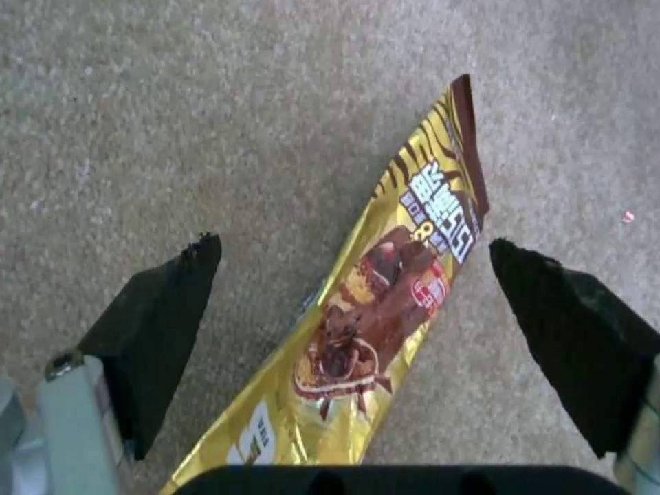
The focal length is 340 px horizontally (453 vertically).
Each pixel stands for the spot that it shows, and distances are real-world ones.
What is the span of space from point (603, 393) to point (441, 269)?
10.1cm

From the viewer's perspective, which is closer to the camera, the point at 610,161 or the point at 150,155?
the point at 150,155

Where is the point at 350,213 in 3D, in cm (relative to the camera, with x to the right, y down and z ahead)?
(1.0, -1.4, 17.2)

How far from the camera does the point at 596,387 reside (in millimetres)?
81

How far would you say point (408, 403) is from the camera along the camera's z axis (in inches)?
6.84

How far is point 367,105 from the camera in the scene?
17.8 cm

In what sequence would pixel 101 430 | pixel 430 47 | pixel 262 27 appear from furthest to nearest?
1. pixel 430 47
2. pixel 262 27
3. pixel 101 430

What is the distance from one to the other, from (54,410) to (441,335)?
169 millimetres

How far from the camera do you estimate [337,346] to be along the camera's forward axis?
157 millimetres

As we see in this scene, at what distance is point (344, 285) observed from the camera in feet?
0.526

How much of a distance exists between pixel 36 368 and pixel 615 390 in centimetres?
17.2

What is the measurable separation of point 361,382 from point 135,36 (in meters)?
0.148

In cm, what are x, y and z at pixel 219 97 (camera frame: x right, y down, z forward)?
(-4.9, -5.1, 14.7)

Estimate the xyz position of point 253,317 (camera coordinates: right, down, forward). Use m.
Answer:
(-0.034, 0.022, 0.148)

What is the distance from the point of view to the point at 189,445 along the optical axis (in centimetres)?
13.5

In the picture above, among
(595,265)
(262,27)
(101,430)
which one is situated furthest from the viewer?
(595,265)

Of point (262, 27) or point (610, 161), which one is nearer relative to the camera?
point (262, 27)

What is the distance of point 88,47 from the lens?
0.129 meters

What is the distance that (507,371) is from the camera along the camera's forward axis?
205mm

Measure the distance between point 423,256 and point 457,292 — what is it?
0.117 ft

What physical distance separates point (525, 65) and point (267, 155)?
0.635 feet

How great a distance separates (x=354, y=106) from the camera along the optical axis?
174mm
